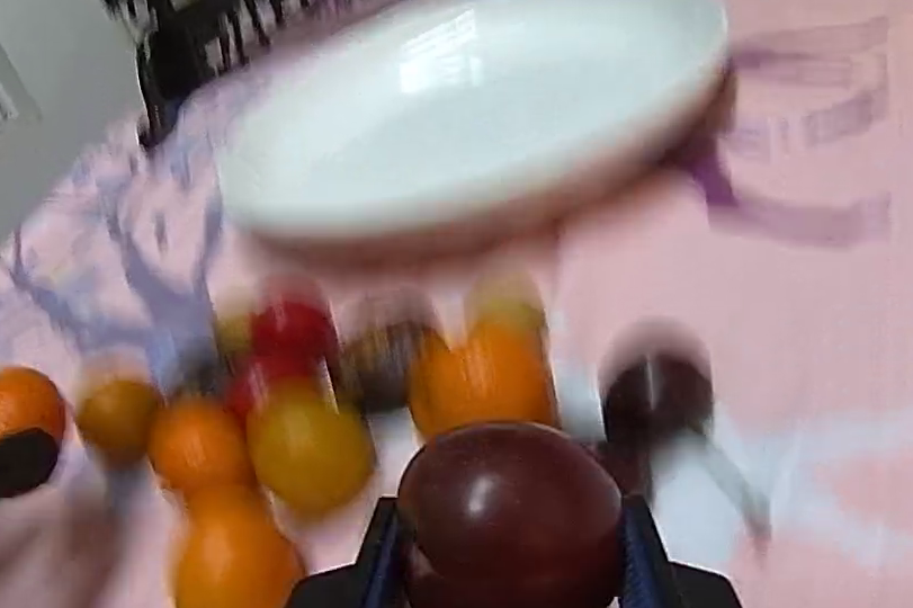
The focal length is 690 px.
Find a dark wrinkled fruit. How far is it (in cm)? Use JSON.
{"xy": [510, 512], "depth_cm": 10.3}
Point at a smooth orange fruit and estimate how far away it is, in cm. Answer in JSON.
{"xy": [16, 401], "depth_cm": 17.5}
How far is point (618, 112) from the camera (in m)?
0.302
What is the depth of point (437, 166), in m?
0.313
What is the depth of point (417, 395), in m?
0.187
